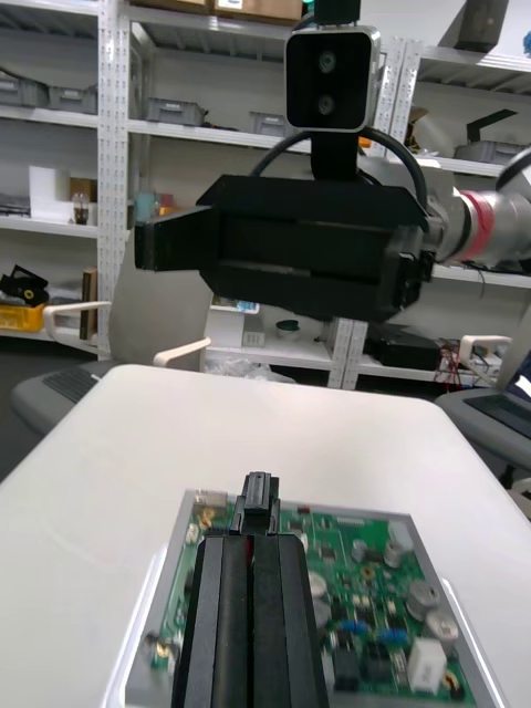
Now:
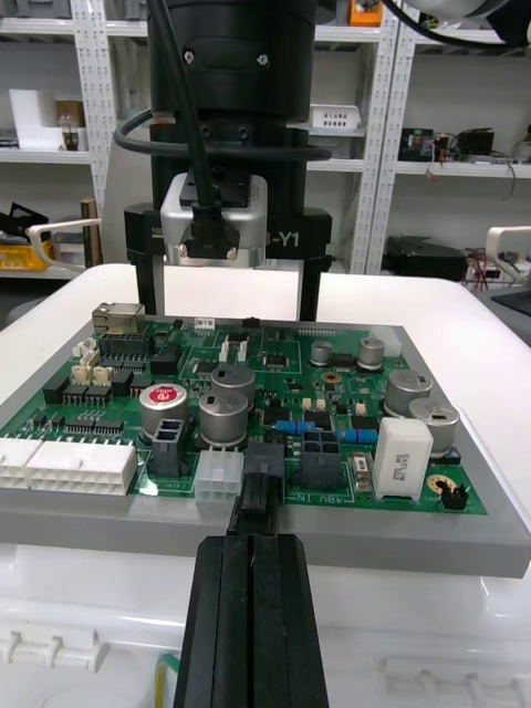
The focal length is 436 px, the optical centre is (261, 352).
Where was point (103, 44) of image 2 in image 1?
[123, 138]
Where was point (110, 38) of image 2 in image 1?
[129, 133]
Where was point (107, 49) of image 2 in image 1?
[126, 142]
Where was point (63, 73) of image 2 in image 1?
[81, 155]
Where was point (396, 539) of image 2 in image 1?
out of view
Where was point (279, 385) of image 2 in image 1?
[334, 580]
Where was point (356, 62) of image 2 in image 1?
hidden
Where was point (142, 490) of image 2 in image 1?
hidden
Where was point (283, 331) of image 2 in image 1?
[327, 518]
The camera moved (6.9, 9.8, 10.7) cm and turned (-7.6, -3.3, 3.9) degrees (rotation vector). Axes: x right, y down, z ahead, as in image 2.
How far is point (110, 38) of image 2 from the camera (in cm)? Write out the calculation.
Same point in image 1: (129, 133)
Lens distortion: too large to triangulate
Depth ≈ 216.1 cm
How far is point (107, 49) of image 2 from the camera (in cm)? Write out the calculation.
Same point in image 1: (126, 142)
Lens distortion: too large to triangulate
Depth ≈ 214.3 cm
